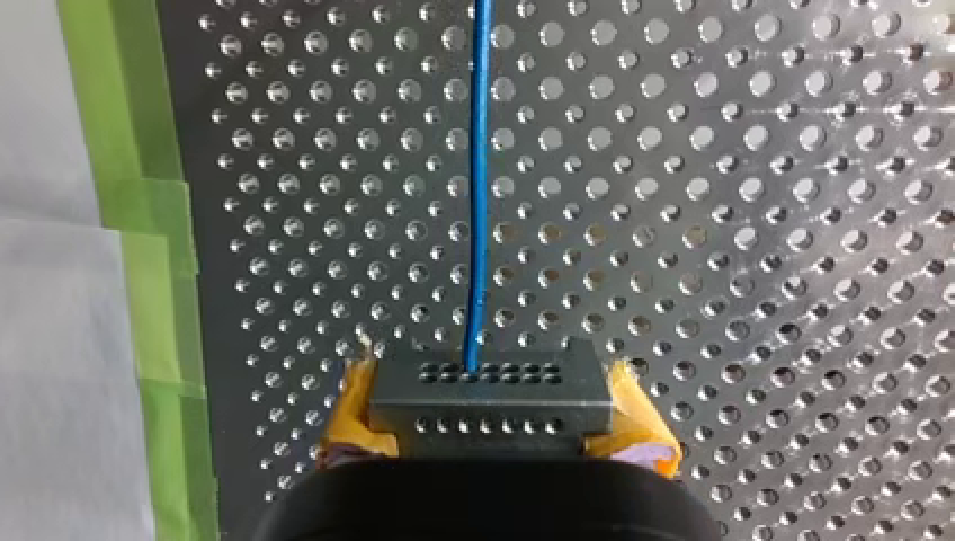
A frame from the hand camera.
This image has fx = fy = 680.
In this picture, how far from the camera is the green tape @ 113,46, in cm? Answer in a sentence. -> The z-distance from the camera to the green tape @ 113,46 is 30.8 cm.
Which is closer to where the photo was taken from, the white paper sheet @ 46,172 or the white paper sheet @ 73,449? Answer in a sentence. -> When the white paper sheet @ 46,172 and the white paper sheet @ 73,449 are compared by distance to the camera, the closer is the white paper sheet @ 46,172.
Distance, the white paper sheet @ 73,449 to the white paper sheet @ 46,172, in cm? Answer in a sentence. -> The distance of the white paper sheet @ 73,449 from the white paper sheet @ 46,172 is about 16.6 cm.
